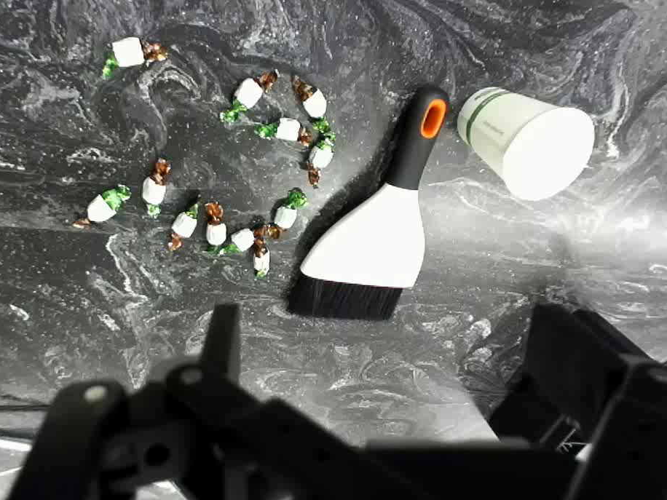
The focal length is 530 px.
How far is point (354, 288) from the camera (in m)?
0.625
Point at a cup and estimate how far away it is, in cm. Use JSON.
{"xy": [528, 135], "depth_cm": 46.1}
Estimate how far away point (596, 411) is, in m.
0.128
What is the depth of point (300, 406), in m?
0.765
